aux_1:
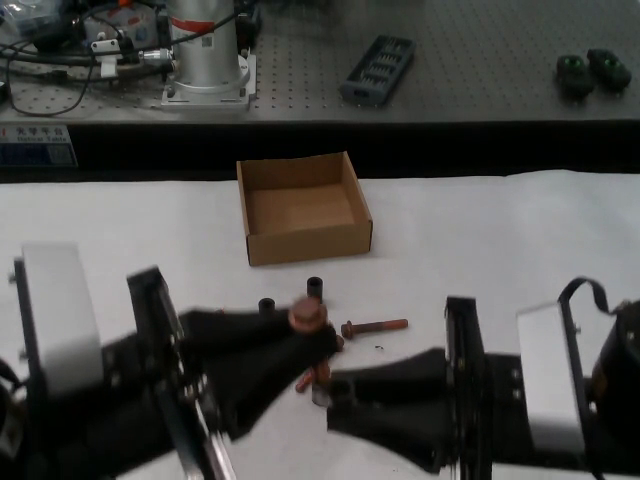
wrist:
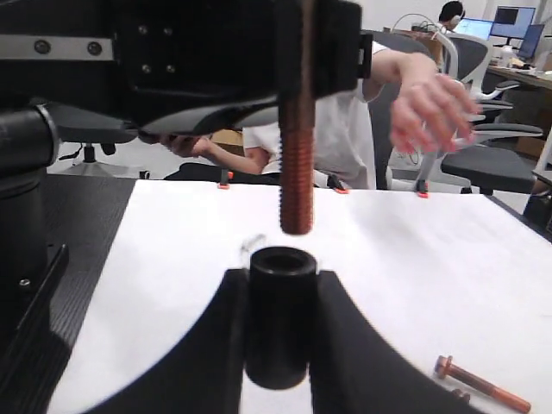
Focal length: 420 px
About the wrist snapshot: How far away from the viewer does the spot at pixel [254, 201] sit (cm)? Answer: The camera is 60.4 cm from the spot at pixel [254, 201].
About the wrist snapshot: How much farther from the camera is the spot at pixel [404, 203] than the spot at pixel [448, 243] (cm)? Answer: The spot at pixel [404, 203] is 10.6 cm farther back.
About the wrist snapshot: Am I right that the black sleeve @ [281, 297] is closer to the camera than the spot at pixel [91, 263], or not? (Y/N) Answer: Y
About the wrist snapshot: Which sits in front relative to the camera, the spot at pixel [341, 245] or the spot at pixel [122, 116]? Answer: Looks like the spot at pixel [122, 116].
